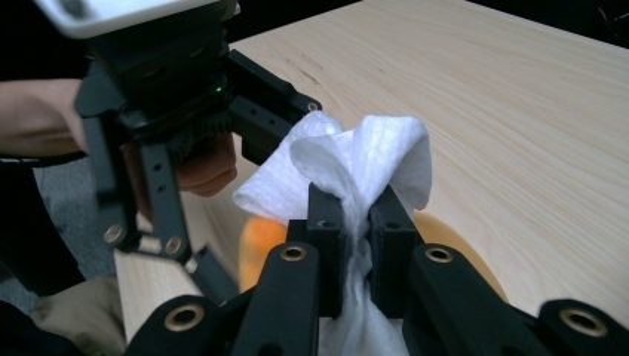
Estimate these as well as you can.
Q: Which is closer to where the photo was taken from, the bunched white wipe @ <371, 156> or the point at <325, 101>?
A: That would be the bunched white wipe @ <371, 156>.
Q: Which is closer to where the photo was taken from, the point at <534, 57> or the point at <77, 103>?
A: That would be the point at <77, 103>.
Q: Which is closer to where the photo was taken from, the point at <40, 306> or the point at <568, 251>?
A: That would be the point at <568, 251>.
Q: Which is closer to where the photo was taken from, the point at <473, 246> or the point at <490, 28>?
A: That would be the point at <473, 246>.
Q: Determine the distance from the point at <534, 57> to the bunched white wipe @ <371, 156>.
A: I get 42.9 centimeters.
